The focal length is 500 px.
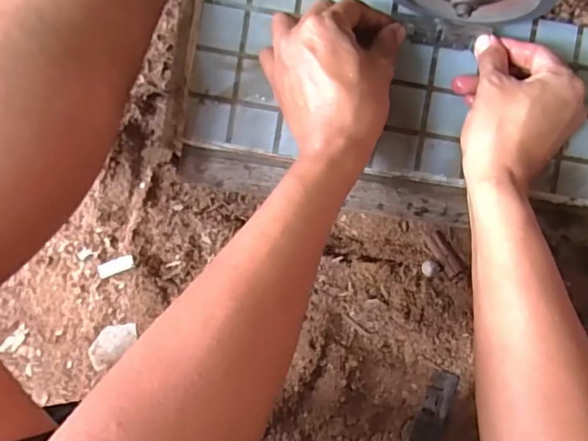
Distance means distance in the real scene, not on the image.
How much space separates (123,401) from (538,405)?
21.2 cm

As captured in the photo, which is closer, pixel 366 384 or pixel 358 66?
pixel 358 66

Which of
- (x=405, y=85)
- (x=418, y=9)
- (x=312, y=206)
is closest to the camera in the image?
(x=312, y=206)

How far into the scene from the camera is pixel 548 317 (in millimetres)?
279

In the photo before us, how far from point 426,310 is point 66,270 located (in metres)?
0.34

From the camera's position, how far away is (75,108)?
1.163ft

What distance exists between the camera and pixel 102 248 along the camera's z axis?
0.49 meters

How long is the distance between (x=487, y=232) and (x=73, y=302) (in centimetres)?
38.2

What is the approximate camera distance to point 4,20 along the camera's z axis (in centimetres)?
34.5

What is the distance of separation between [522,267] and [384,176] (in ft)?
0.53

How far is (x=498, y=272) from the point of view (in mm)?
309

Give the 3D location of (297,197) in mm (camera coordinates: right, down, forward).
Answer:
(4, -14, 309)

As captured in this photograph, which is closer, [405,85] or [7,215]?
[7,215]

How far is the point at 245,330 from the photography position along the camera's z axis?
27.1 centimetres

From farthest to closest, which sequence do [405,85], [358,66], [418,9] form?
[405,85] → [418,9] → [358,66]

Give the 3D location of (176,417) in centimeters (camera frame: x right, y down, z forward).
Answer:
(-5.2, 9.0, 24.3)

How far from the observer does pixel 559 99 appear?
32.7 centimetres

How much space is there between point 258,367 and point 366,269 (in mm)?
201

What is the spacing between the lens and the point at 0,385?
32.4 centimetres

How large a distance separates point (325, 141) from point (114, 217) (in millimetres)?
246

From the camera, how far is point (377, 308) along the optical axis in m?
0.46

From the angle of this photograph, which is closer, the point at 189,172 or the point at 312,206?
the point at 312,206

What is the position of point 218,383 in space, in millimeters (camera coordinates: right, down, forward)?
(-35, 80, 257)
